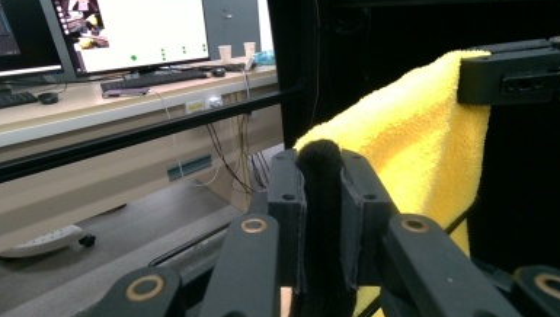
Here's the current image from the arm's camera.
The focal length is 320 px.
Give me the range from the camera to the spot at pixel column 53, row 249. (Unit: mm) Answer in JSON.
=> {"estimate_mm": 1468}
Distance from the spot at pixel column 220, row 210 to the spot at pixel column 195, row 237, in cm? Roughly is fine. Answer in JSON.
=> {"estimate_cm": 25}
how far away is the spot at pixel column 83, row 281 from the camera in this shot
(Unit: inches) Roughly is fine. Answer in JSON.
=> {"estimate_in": 53}
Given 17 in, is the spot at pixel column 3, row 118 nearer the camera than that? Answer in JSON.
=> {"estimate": false}
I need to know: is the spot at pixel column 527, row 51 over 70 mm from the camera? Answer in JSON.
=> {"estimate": true}
